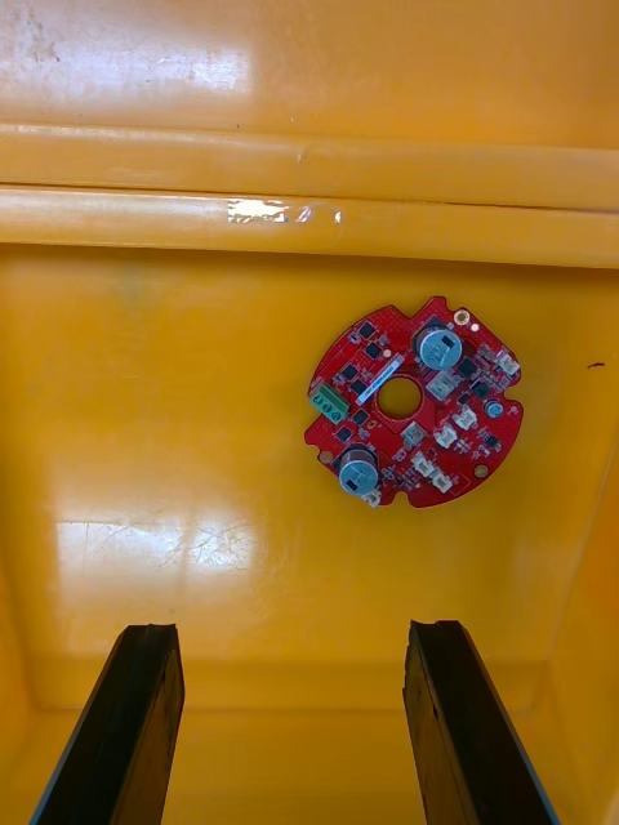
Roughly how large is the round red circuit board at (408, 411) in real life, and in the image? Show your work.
Actual span ≈ 8.8 cm
Opposite edges: (340, 480), (490, 331)
Apparent span = √((490 - 340)² + (480 - 331)²) = 211 px
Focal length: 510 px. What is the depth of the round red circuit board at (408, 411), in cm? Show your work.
Distance = focal length × actual span / apparent span = 510 × 8.8 / 211 = 21.3 cm
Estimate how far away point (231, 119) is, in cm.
18.6
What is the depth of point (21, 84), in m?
0.180
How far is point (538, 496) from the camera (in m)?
0.249
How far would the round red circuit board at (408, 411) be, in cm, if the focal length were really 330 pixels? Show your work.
Distance = focal length × actual span / apparent span = 330 × 8.8 / 211 = 13.8 cm
